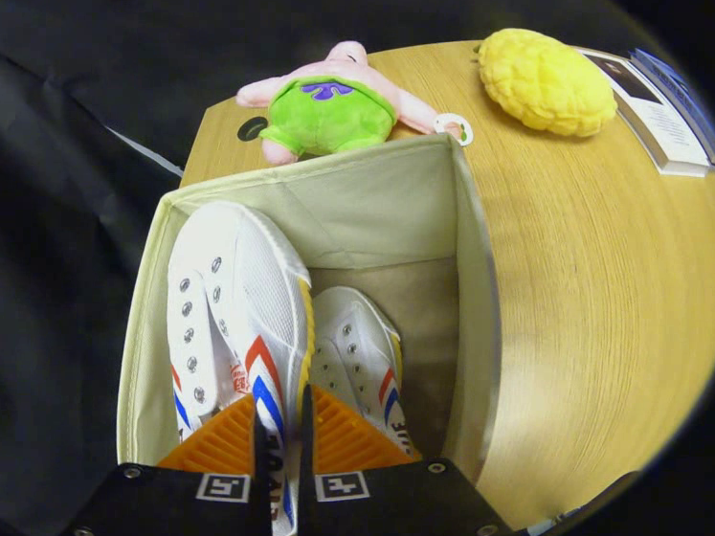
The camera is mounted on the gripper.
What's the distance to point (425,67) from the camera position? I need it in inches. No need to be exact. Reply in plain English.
The image puts point (425,67) at a depth of 15 inches.
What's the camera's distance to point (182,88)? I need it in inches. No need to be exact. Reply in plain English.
The camera sees point (182,88) at a depth of 21 inches.
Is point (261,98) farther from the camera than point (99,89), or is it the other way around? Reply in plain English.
Comparing point (99,89) and point (261,98), the more distant object is point (99,89).
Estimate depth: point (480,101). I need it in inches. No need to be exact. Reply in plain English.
The camera's distance to point (480,101) comes out to 13 inches.
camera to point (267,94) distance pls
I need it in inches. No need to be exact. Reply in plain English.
The depth of point (267,94) is 12 inches.
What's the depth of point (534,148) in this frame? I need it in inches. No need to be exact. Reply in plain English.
Point (534,148) appears at a camera distance of 12 inches.
